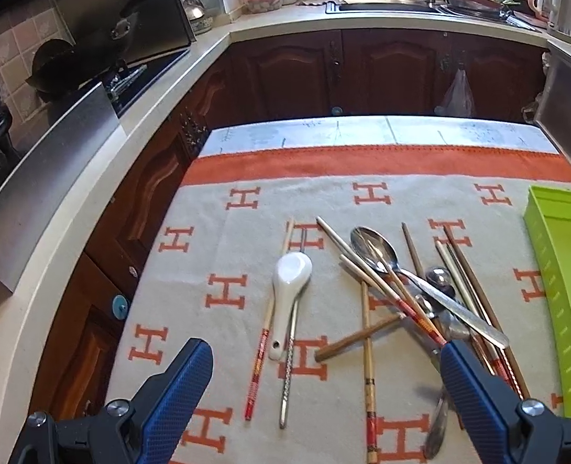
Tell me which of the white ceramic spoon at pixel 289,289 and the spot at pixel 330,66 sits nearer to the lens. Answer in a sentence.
Between the white ceramic spoon at pixel 289,289 and the spot at pixel 330,66, the one more in the foreground is the white ceramic spoon at pixel 289,289.
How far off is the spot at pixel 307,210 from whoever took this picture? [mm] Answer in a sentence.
Looking through the camera, the spot at pixel 307,210 is about 410 millimeters away.
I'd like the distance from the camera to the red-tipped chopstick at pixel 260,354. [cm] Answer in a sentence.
The range from the camera to the red-tipped chopstick at pixel 260,354 is 29.0 centimeters.
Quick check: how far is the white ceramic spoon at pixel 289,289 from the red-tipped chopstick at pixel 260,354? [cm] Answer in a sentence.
The white ceramic spoon at pixel 289,289 and the red-tipped chopstick at pixel 260,354 are 7.1 centimeters apart.
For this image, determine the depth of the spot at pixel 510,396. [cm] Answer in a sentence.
The estimated depth of the spot at pixel 510,396 from the camera is 6.5 centimeters.
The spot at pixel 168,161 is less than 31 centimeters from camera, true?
no
